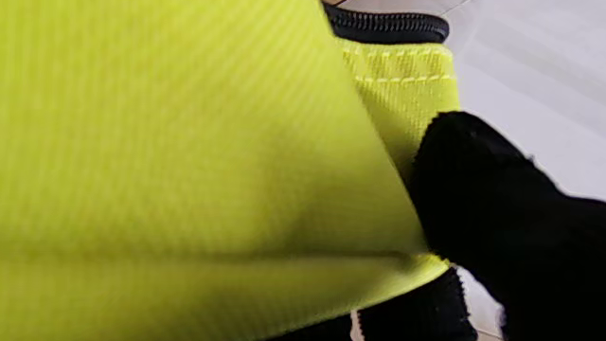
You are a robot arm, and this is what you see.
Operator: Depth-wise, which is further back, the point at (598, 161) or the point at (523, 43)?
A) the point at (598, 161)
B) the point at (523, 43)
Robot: B
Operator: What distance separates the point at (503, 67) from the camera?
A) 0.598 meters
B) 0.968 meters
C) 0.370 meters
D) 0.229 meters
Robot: A
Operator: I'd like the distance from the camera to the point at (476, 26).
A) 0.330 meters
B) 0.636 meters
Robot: B
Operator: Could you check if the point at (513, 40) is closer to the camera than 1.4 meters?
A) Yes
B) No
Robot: A
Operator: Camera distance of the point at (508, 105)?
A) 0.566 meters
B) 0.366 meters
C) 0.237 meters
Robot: A
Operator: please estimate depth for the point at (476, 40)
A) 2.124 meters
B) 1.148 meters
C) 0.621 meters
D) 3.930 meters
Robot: C
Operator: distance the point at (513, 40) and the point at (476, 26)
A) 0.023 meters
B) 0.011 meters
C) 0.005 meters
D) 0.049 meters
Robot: D
